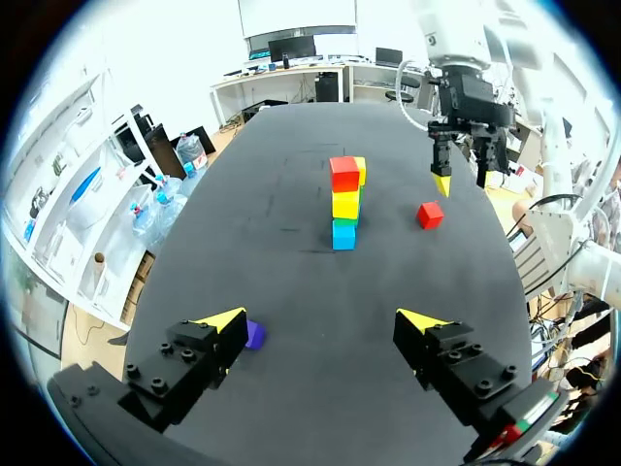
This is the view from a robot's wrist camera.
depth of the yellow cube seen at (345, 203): 23 cm
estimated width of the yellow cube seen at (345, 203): 3 cm
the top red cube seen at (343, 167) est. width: 3 cm
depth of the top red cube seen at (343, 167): 21 cm
